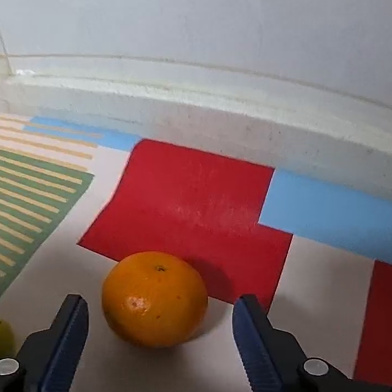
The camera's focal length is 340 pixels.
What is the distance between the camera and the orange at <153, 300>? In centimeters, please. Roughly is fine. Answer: In this image, the depth of the orange at <153, 300> is roughly 12 cm.
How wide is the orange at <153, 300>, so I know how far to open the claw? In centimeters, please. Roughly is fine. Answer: The real-world width of the orange at <153, 300> is close to 4 cm.
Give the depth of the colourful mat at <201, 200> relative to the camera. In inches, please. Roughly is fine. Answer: In this image, the depth of the colourful mat at <201, 200> is roughly 7 in.
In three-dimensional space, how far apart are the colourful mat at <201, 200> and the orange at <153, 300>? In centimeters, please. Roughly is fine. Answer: The orange at <153, 300> lies at a distance from the colourful mat at <201, 200> of about 8 cm.
